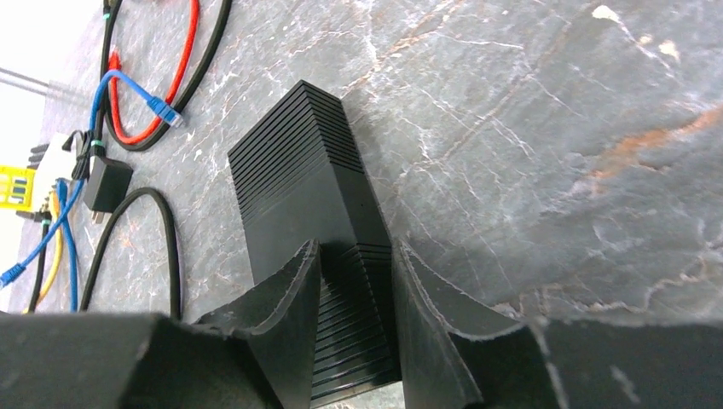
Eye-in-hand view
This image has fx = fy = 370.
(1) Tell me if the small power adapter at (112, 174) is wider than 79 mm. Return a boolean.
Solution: false
